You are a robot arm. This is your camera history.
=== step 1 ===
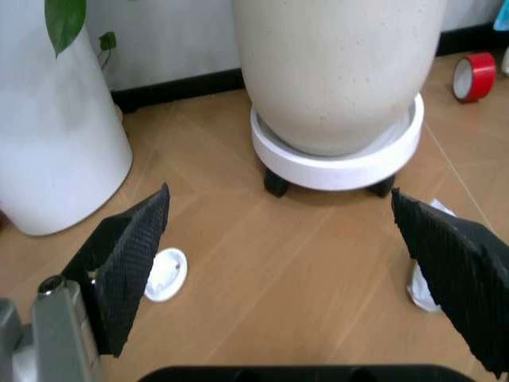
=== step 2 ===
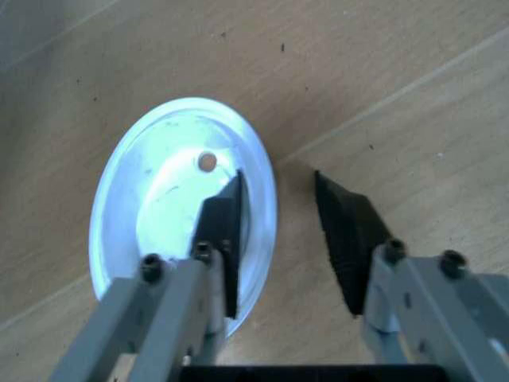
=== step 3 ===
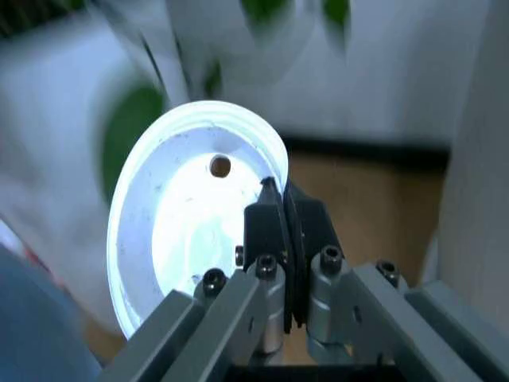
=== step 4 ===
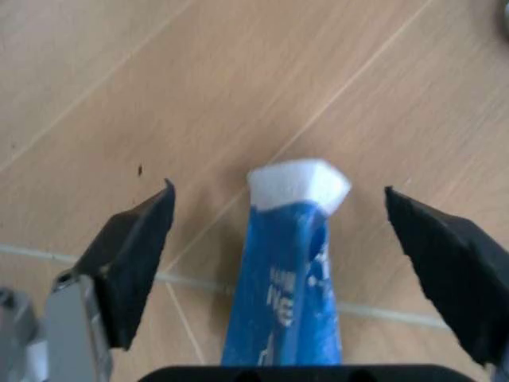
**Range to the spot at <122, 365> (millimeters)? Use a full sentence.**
In camera coordinates, the spot at <122, 365> has a depth of 180 millimeters.

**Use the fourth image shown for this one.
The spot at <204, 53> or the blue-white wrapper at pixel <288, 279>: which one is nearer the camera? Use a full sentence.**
From the camera's viewpoint, the closer of the spot at <204, 53> and the blue-white wrapper at pixel <288, 279> is the blue-white wrapper at pixel <288, 279>.

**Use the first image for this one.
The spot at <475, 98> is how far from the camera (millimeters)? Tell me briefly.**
The camera depth at the spot at <475, 98> is 691 millimeters.

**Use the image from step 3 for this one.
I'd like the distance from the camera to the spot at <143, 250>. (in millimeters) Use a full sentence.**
Measured from the camera, the spot at <143, 250> is 161 millimeters away.

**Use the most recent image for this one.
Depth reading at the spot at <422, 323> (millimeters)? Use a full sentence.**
From where the picture was taken, the spot at <422, 323> is about 159 millimeters away.

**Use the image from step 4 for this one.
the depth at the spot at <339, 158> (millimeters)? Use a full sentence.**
The camera sees the spot at <339, 158> at a depth of 191 millimeters.

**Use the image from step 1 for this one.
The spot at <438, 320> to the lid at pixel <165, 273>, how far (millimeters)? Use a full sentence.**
The spot at <438, 320> and the lid at pixel <165, 273> are 507 millimeters apart.

